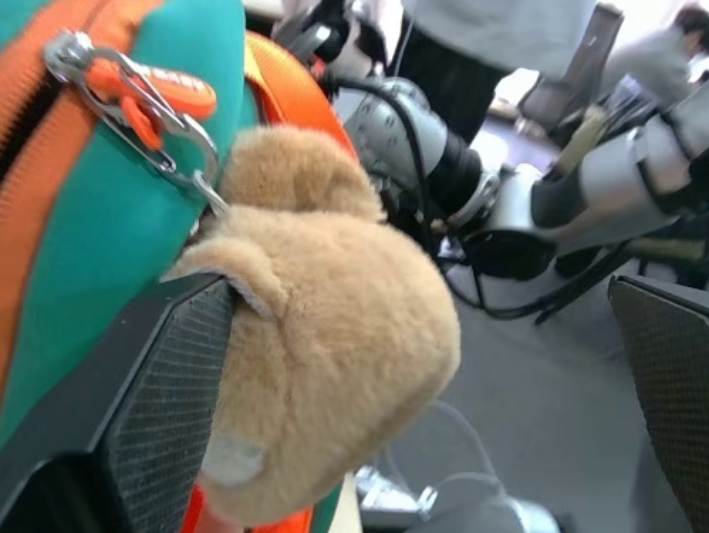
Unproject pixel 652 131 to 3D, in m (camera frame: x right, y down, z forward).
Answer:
(0.183, -0.083, 0.330)

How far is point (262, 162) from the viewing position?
0.408ft

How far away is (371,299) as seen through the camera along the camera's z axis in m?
0.110

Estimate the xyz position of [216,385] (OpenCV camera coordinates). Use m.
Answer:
(-0.023, 0.020, 0.097)

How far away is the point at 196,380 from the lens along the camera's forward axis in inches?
3.39

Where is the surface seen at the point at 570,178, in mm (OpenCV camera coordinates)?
(143, -58, 362)

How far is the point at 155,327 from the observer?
2.88 inches

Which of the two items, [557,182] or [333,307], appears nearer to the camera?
[333,307]

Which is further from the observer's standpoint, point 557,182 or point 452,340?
point 557,182

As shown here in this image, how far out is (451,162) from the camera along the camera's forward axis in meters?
0.356

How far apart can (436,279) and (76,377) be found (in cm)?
7.6

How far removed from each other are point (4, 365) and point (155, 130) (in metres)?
0.046

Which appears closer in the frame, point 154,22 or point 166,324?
point 166,324

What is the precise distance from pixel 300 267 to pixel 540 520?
1.347ft

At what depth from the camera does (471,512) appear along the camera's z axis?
46.4cm

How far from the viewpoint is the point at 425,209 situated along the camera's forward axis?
367 mm

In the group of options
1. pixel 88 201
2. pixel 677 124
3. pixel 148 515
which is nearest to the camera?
pixel 148 515

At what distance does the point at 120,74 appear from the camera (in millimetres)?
98

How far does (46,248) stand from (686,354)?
3.91 inches

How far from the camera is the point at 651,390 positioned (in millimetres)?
89

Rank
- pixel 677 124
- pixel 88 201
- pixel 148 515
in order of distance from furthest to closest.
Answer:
pixel 677 124 → pixel 88 201 → pixel 148 515

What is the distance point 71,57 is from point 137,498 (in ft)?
0.241

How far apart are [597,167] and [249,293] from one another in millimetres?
309
